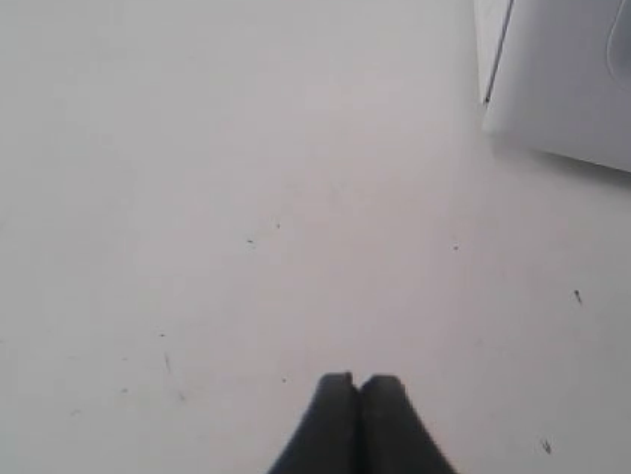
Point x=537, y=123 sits 34.2 centimeters from the camera.
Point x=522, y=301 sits 30.1 centimeters from the camera.
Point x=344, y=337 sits 28.3 centimeters from the camera.
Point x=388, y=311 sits 29.4 centimeters from the camera.
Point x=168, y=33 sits 44.5 centimeters from the camera.
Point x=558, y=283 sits 31.0 centimeters from the camera.
